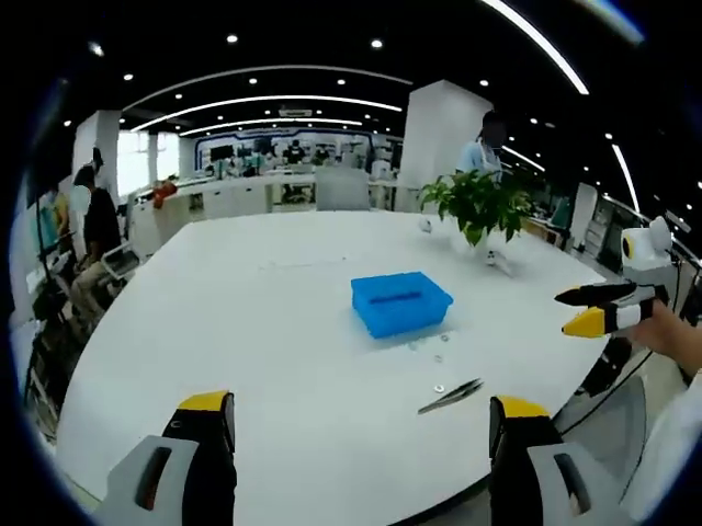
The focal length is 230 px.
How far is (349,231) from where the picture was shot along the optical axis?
33.71 inches

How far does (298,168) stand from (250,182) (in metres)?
1.475

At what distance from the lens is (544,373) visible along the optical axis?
0.314 metres

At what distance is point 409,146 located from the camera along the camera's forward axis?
3.164 metres

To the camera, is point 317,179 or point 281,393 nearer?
point 281,393

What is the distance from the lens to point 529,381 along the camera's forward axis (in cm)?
29.9

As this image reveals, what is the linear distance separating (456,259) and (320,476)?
2.345ft

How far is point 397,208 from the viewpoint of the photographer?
3.860 metres

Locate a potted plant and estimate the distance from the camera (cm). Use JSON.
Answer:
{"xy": [476, 206], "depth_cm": 59.6}

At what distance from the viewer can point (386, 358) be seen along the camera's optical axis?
34.5 cm

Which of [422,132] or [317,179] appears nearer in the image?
[317,179]

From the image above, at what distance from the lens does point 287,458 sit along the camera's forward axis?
0.191 metres

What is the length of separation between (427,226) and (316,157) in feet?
16.087

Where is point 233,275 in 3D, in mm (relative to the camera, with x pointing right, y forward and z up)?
(-325, 506, 19)

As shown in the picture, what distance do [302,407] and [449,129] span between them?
338.6cm

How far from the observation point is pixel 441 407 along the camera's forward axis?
0.886ft

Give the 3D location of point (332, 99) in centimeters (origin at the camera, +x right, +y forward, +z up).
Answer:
(-64.3, 355.3, 372.9)

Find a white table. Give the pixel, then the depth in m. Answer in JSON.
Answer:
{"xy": [273, 285], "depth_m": 0.489}

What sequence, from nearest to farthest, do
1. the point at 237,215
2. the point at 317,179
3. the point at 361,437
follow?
the point at 361,437 < the point at 317,179 < the point at 237,215
